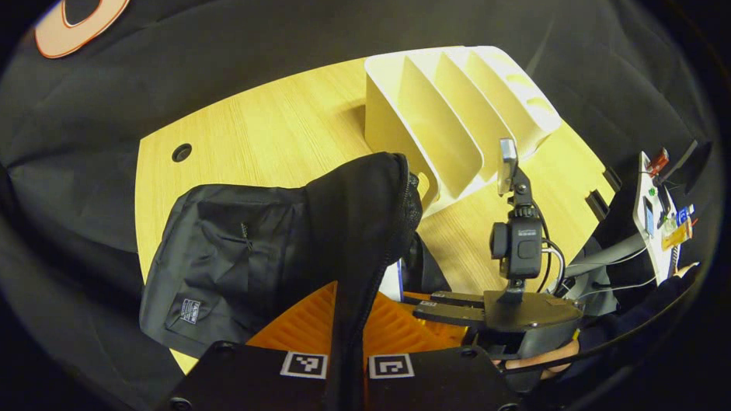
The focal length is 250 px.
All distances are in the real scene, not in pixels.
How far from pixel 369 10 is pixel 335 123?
0.358 m

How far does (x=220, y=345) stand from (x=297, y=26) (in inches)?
24.91

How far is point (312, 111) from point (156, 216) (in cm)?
44.8

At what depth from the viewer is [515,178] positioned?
8.86 inches

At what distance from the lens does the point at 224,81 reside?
478mm

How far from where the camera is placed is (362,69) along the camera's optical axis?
1.988 feet

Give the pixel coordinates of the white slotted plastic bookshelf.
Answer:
[464,116]

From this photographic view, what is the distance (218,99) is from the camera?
525 millimetres

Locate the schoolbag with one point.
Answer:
(363, 232)

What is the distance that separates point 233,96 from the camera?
54.7 centimetres

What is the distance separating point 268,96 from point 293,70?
0.364 ft

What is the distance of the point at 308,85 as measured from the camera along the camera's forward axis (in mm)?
571

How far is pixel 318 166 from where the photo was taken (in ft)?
1.506

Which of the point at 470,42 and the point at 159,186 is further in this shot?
the point at 470,42

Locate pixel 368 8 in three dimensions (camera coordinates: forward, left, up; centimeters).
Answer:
(42.4, -2.1, 54.1)

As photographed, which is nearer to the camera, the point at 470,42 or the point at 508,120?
the point at 508,120

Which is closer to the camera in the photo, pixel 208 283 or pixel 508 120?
pixel 208 283

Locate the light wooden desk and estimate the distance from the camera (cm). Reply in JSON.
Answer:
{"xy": [254, 131], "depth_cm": 49.5}

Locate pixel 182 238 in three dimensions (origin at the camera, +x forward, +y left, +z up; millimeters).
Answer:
(307, 281, -64)

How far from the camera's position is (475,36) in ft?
1.814
